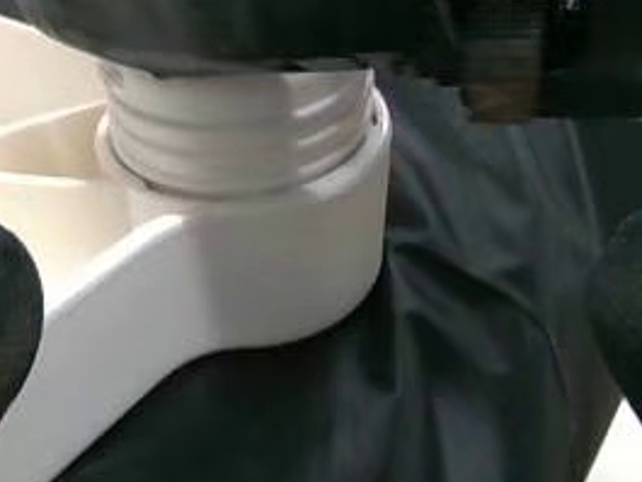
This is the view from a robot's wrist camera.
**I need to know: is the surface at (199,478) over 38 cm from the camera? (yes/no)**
no

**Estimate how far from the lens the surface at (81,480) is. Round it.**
About 16 cm.

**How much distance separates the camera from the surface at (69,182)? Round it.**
Estimated at 18 cm.

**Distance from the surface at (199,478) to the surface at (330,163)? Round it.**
About 6 cm apart.

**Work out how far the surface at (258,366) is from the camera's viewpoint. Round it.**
Somewhere near 19 cm.

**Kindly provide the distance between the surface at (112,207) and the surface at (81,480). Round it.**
approx 5 cm

